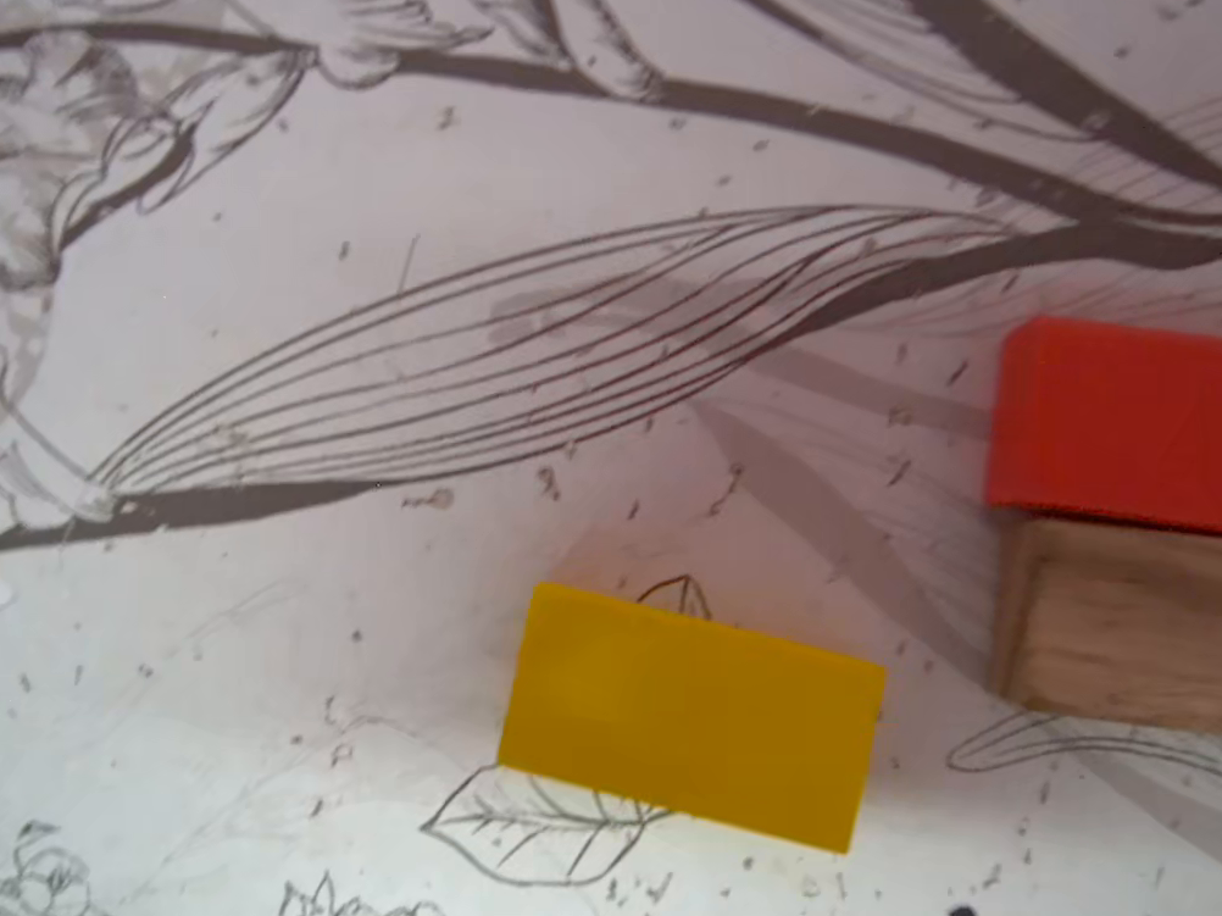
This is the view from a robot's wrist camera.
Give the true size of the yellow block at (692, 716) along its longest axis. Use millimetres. 60
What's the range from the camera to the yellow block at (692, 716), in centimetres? 13.7
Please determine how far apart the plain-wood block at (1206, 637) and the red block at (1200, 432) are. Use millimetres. 31
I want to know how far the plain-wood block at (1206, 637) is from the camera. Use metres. 0.133
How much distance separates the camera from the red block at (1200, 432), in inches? 5.3
